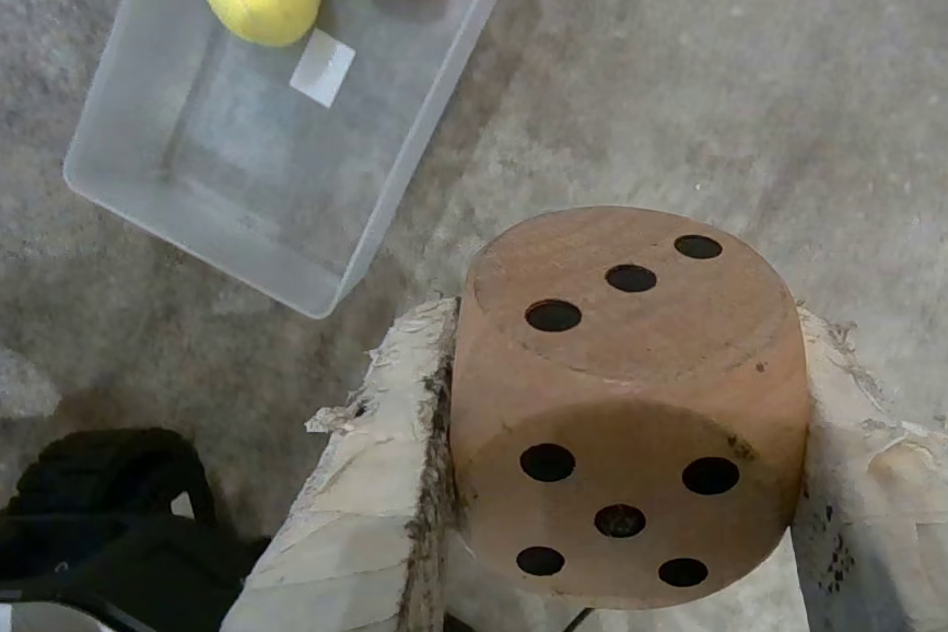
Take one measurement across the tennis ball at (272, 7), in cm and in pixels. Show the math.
Physical size: about 6.1 cm
Endpoints: (211, 7), (317, 7)
Apparent size = 317 - 211 = 106 px
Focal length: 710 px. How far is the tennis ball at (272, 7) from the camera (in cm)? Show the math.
Depth = focal length * physical size / apparent size = 710 * 6.1 / 106 = 40.9 cm
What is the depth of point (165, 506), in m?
0.470
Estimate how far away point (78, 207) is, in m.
0.508
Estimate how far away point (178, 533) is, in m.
0.356
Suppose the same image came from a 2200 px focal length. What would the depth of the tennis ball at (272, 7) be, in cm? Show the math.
Depth = focal length * physical size / apparent size = 2200 * 6.1 / 106 = 126.6 cm
